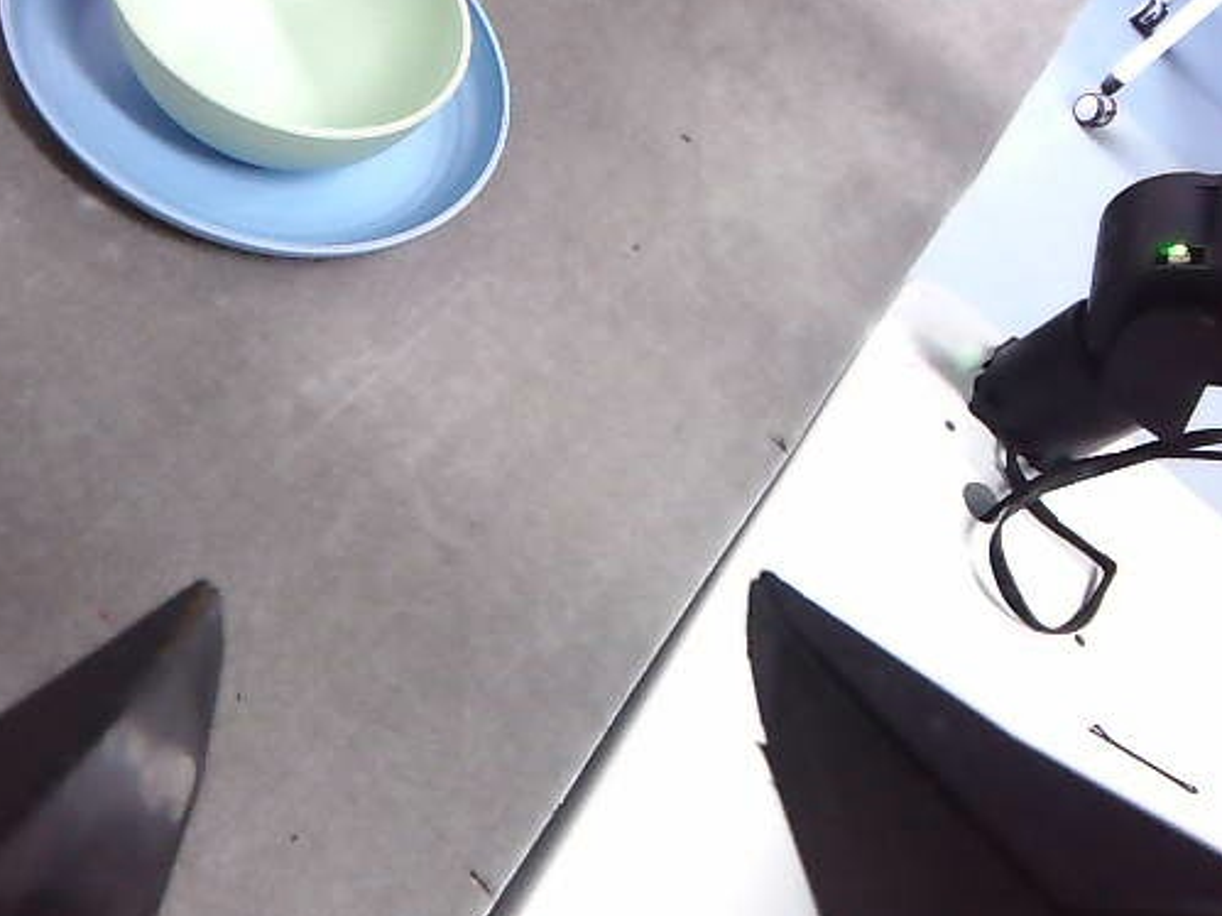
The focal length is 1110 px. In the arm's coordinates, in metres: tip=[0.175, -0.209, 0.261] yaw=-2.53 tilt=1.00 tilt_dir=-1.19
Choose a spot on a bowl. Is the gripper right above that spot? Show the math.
Bowl: pixel (292, 20)
Where the gripper would land: (207, 914)
Gap right in the image: about -0.015 m, ignoring height (the point only appears right of the landing spot because of the viewpoint)
Gap up in the image: about 0.339 m
Image right, in the arm's axes = (cos(yaw), sin(yaw)) = (cos(-2.53), sin(-2.53)) = (-0.819, -0.574)
Image up, in the arm's axes = (-sin(yaw), cos(yaw)) = (0.574, -0.819)
Move = gap right * image right + gap up * image up = -0.015 * (-0.819, -0.574) + 0.339 * (0.574, -0.819) = (0.207, -0.269) m
Target = tip + move = (0.175, -0.209) + (0.207, -0.269) = (0.382, -0.478) m
Distance to move = sqrt(0.207^2 + (-0.269)^2) = 0.339 m
Lined up (within 0.02 m)? 0.339 >= 0.02, so no
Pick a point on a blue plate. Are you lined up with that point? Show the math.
Blue plate: pixel (375, 204)
Where the gripper would land: (207, 914)
Gap right in the image: about 0.028 m
Gap up in the image: about 0.255 m
Image right, in the arm's axes = (cos(yaw), sin(yaw)) = (cos(-2.53), sin(-2.53)) = (-0.819, -0.574)
Image up, in the arm's axes = (-sin(yaw), cos(yaw)) = (0.574, -0.819)
Move = gap right * image right + gap up * image up = 0.028 * (-0.819, -0.574) + 0.255 * (0.574, -0.819) = (0.123, -0.225) m
Target = tip + move = (0.175, -0.209) + (0.123, -0.225) = (0.298, -0.434) m
Distance to move = sqrt(0.123^2 + (-0.225)^2) = 0.256 m
Lined up (within 0.02 m)? 0.256 >= 0.02, so no
